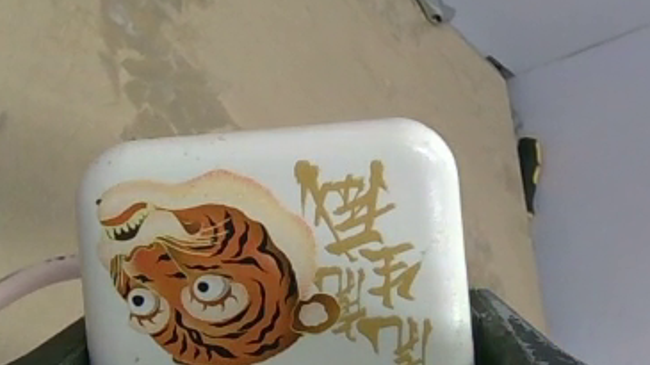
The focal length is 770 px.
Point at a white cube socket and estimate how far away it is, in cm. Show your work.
Position in the image: (282, 324)
Edge pixels: (87, 338), (467, 306)
Size in pixels = sqrt((467 - 87)^2 + (338 - 306)^2) = 381 px
True size: about 5.3 cm
Depth = focal length * true size / size in pixels = 770 * 5.3 / 381 = 10.7 cm
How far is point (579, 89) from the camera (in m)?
0.955
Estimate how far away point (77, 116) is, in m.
0.378
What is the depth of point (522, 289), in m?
0.792
